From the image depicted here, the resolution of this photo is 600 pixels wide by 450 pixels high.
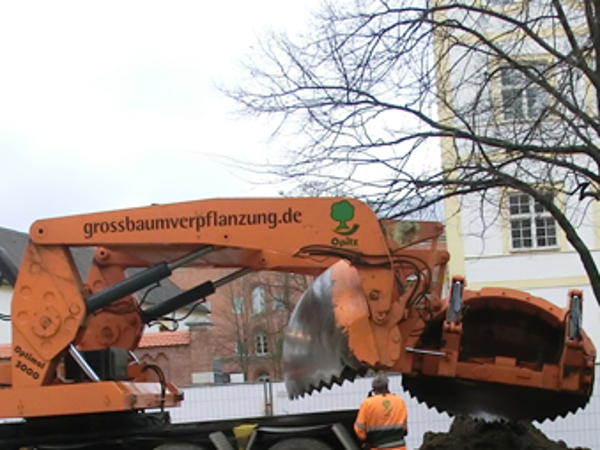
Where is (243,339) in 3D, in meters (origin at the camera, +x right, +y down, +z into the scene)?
(-2.95, 5.94, 58.04)

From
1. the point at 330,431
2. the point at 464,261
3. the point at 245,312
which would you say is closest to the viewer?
the point at 330,431

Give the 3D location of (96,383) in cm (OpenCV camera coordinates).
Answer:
(-225, 175, 1233)

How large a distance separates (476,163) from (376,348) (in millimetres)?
3267

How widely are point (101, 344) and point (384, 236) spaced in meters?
3.54

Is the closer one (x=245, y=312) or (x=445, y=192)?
(x=445, y=192)

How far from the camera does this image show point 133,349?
1352 centimetres

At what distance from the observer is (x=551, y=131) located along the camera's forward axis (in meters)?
14.1

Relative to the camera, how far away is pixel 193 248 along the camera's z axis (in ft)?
41.7

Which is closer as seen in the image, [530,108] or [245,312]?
[530,108]

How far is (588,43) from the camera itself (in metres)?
14.1

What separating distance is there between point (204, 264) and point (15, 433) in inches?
115

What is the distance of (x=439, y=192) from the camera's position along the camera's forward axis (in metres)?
14.3

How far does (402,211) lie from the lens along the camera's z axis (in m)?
14.1

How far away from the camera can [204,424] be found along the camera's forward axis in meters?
12.4

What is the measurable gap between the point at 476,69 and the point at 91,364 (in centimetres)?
601

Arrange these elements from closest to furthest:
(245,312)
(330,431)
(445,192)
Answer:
(330,431), (445,192), (245,312)

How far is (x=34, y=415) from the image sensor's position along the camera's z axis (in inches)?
491

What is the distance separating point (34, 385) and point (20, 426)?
26.3 inches

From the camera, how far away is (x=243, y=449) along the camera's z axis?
39.8 feet

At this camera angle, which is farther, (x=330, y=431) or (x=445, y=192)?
(x=445, y=192)

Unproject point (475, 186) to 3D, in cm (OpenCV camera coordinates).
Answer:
(216, -47, 1381)

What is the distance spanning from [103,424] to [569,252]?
26713 millimetres
